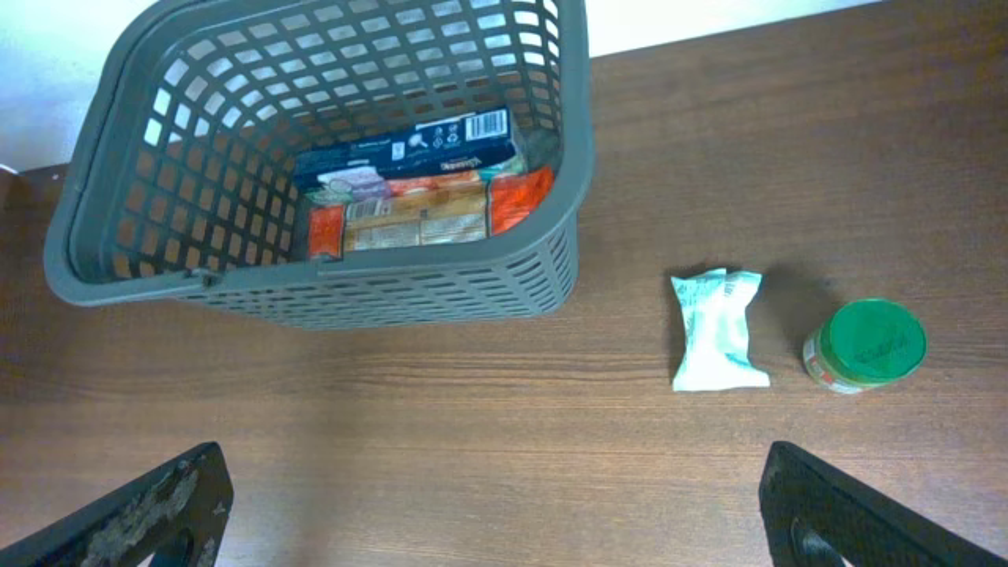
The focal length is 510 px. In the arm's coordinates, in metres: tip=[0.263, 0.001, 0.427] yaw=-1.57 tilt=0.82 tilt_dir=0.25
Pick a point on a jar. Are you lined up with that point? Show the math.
Jar: at (867, 348)
Spot straight below the gripper: (616, 474)
Gap right in the image ≈ 0.203 m
Gap up in the image ≈ 0.093 m
Image right, in the arm's axes = (cos(yaw), sin(yaw)) = (cos(-1.57), sin(-1.57)) = (0.001, -1.000)
Image up, in the arm's axes = (-sin(yaw), cos(yaw)) = (1.000, 0.001)
Move = gap right × image right + gap up × image up = 0.203 × (0.001, -1.000) + 0.093 × (1.000, 0.001) = (0.093, -0.203) m
Target = tip + move = (0.263, 0.001) + (0.093, -0.203) = (0.356, -0.202) m
Length of the move = √(0.093² + (-0.203)²) = 0.223 m
Lined up (within 0.02 m)? 0.223 ≥ 0.02, so no
